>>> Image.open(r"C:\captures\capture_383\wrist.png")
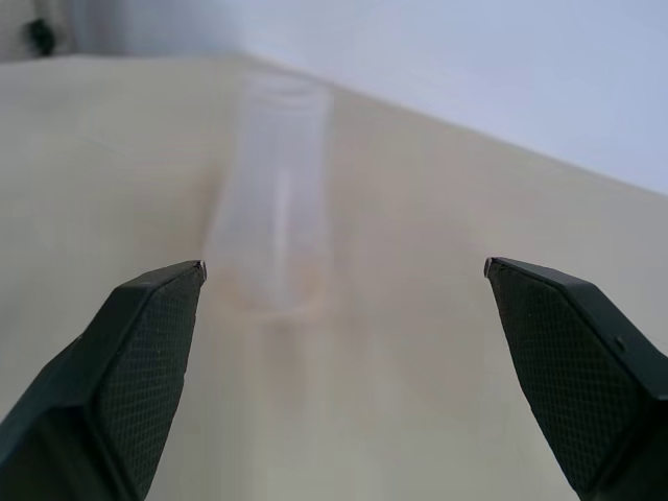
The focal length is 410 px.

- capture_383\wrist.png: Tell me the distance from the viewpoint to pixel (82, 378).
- 0.057 metres
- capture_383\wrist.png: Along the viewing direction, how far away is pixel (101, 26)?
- 0.895 metres
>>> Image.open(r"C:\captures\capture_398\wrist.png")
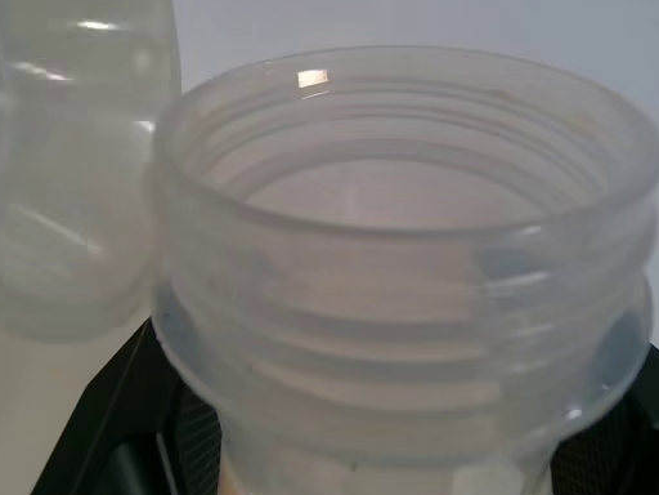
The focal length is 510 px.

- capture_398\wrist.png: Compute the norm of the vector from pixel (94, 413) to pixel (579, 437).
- 0.067 metres
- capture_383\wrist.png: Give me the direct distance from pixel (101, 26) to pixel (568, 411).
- 1.115 metres
